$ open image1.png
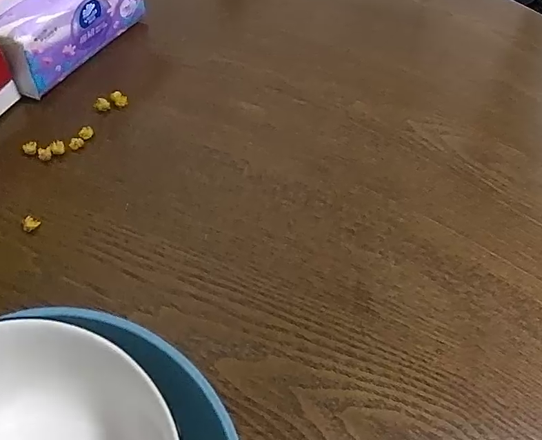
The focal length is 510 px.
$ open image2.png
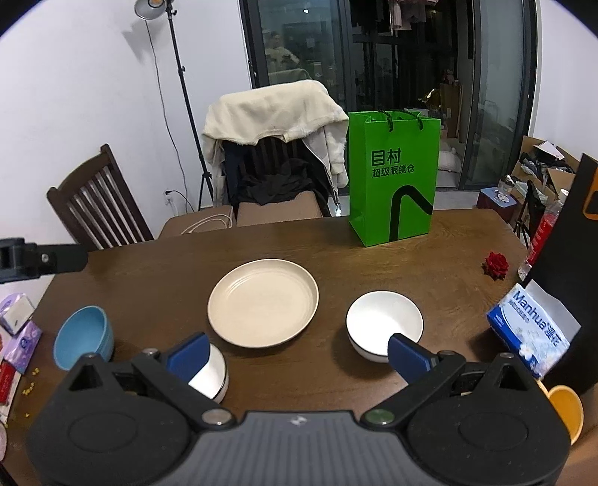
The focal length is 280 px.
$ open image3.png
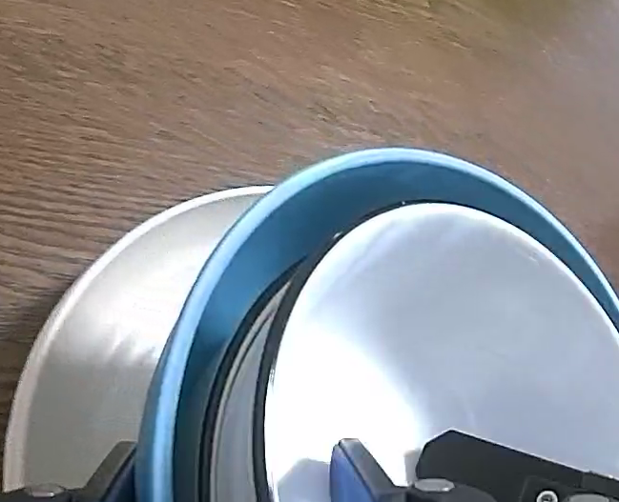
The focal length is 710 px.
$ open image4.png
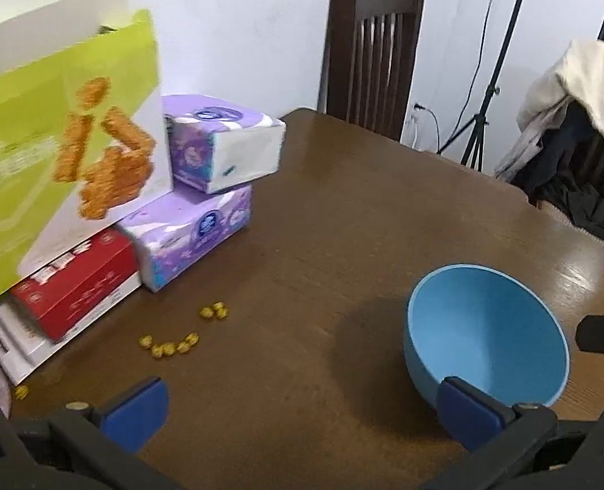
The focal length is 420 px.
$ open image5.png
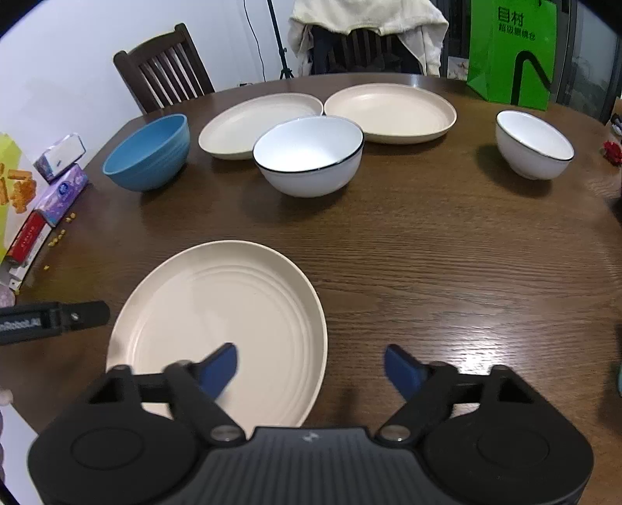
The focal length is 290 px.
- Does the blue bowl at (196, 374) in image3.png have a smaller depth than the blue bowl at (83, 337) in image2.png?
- yes
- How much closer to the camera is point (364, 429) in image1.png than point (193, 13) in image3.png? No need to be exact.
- 8 cm
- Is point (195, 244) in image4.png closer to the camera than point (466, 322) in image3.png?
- no
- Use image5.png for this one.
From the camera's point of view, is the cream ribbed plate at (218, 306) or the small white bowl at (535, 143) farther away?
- the small white bowl
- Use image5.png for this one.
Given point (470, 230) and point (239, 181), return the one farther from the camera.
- point (239, 181)
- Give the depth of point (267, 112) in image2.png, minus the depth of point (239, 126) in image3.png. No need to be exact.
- 78 cm
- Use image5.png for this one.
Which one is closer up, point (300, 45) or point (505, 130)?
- point (505, 130)
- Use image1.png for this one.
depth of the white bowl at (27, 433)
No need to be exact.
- around 15 cm
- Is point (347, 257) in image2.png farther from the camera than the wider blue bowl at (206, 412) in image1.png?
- yes
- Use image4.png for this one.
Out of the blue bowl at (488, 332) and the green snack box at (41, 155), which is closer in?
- the green snack box
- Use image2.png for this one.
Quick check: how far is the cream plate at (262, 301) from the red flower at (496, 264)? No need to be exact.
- around 48 cm
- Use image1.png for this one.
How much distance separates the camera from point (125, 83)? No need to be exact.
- around 38 cm
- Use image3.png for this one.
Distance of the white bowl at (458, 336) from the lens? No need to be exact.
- around 17 cm
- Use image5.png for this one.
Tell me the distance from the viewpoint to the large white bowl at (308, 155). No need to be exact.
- around 31 cm
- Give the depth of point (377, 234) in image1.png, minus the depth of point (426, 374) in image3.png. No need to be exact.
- 14 cm
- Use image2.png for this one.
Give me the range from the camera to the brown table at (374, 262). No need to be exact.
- around 55 cm
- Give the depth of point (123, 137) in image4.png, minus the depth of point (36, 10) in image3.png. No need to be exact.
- 5 cm
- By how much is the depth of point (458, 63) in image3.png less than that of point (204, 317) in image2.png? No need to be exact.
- 8 cm
